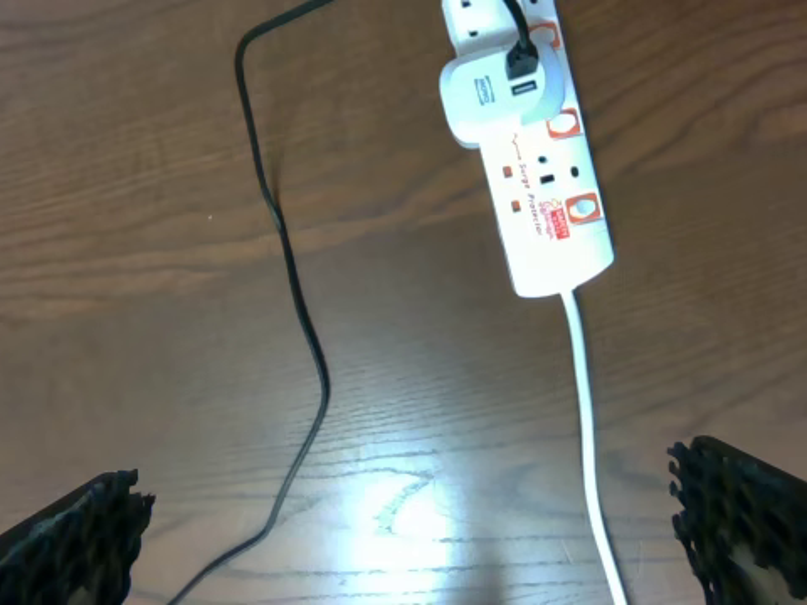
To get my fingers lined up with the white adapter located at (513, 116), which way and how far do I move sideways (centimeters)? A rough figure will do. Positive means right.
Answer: 7
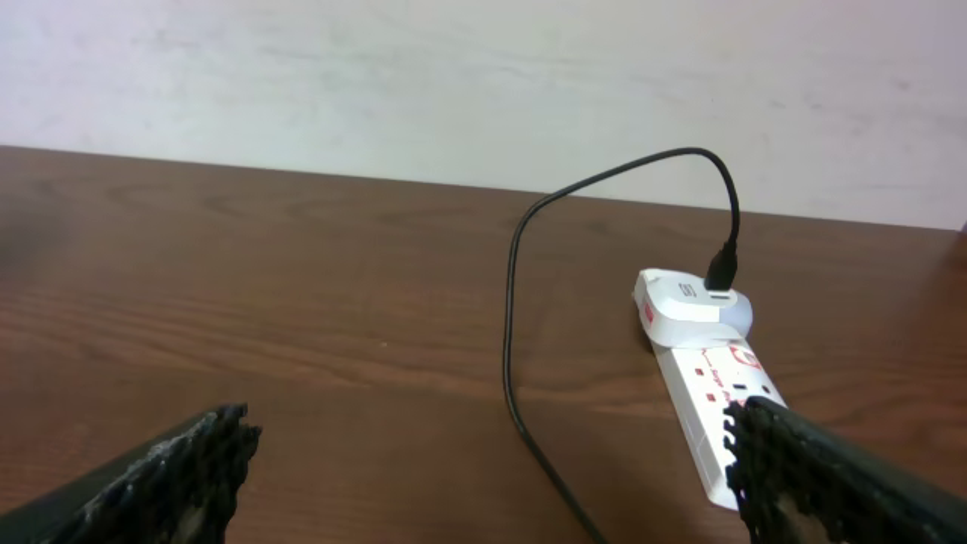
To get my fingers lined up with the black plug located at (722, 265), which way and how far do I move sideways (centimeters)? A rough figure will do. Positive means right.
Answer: 17
